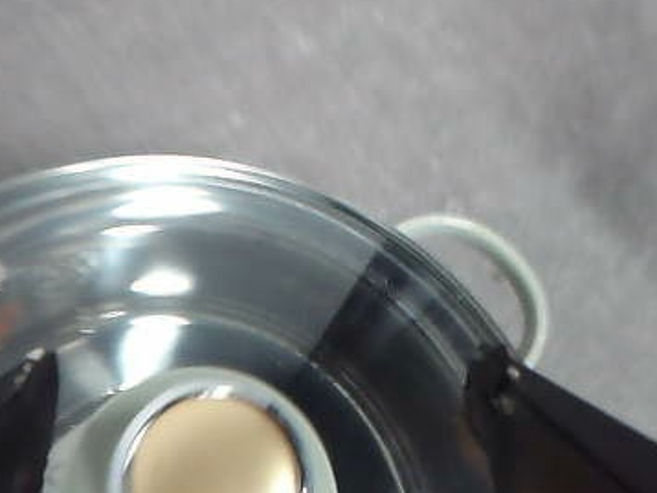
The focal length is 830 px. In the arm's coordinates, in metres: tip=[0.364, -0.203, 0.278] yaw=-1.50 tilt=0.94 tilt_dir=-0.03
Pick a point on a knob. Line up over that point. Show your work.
Knob: at (211, 492)
Going straight down, the gripper lands at: (229, 484)
Gap right in the image ≈ -0.003 m
Gap up in the image ≈ -0.001 m
Image right, in the arm's axes = (cos(yaw), sin(yaw)) = (cos(-1.50), sin(-1.50)) = (0.071, -0.997)
Image up, in the arm's axes = (-sin(yaw), cos(yaw)) = (0.997, 0.071)
Move = gap right * image right + gap up * image up = -0.003 * (0.071, -0.997) + (-0.001) * (0.997, 0.071) = (-0.001, 0.003) m
Goal = tip + move = (0.364, -0.203) + (-0.001, 0.003) = (0.363, -0.200) m
Length of the move = sqrt((-0.001)^2 + 0.003^2) = 0.003 m
Lined up before moving (within 0.02 m)? 0.003 < 0.02, so yes
